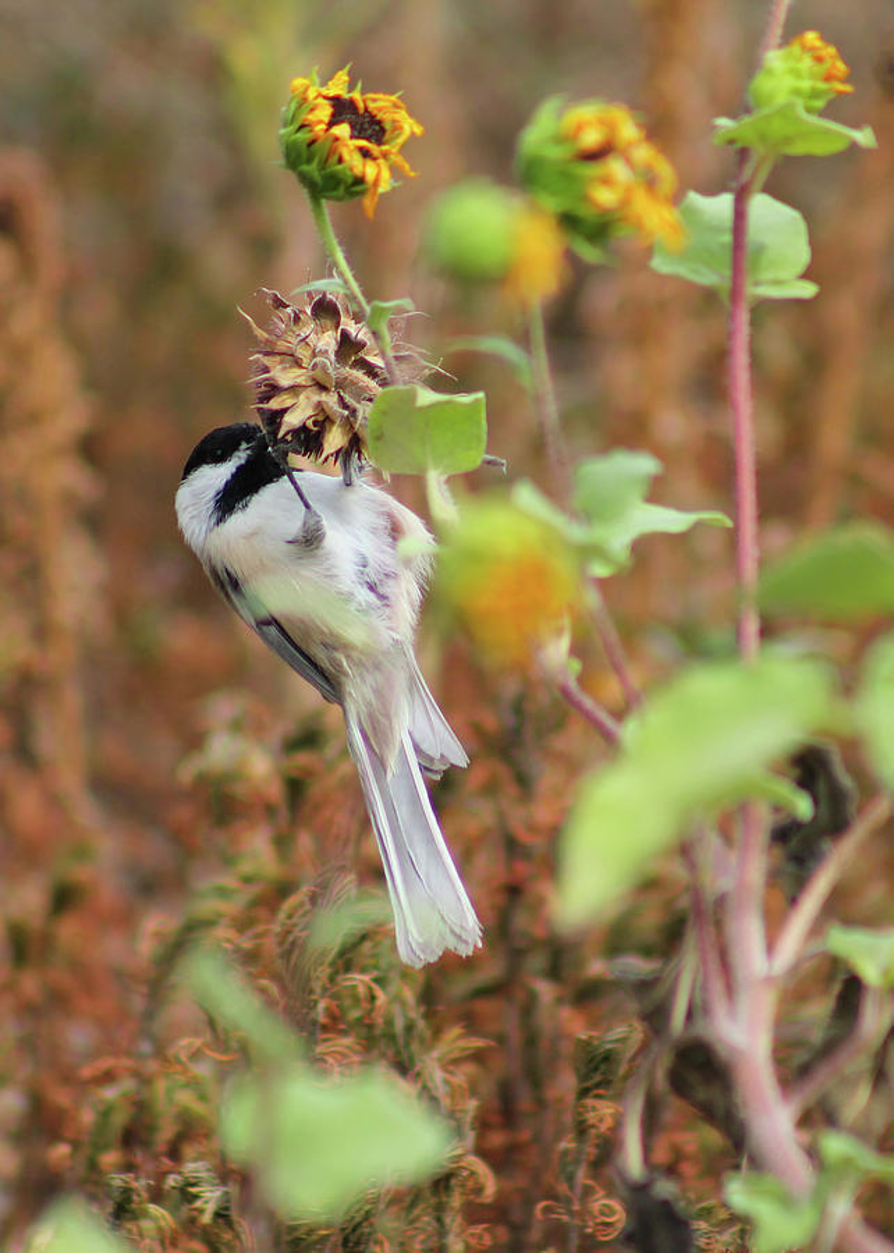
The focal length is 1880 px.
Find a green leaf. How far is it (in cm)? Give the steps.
Position in the image: (684, 770)
Endpoints: (559, 884), (809, 659)
Span in the image = √((809 - 559)² + (884 - 659)²) = 336 px
Actual span ≈ 5.9 cm
Distance = focal length × actual span / span in the image = 1880 × 5.9 / 336 = 33.0 cm
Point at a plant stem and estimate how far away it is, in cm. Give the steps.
Position in the image: (744, 429)
Endpoints: (740, 153), (748, 659)
Span in the image = √((748 - 740)² + (659 - 153)²) = 506 px
Actual span ≈ 11.7 cm
Distance = focal length × actual span / span in the image = 1880 × 11.7 / 506 = 43.5 cm
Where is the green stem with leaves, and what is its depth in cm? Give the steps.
Position in the image: (566, 489)
Endpoints: (528, 309), (628, 706)
Span in the image = √((628 - 528)² + (706 - 309)²) = 409 px
Actual span ≈ 8.9 cm
Distance = focal length × actual span / span in the image = 1880 × 8.9 / 409 = 40.9 cm
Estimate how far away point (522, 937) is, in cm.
63.8
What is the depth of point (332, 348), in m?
0.508
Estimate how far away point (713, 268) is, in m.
0.465
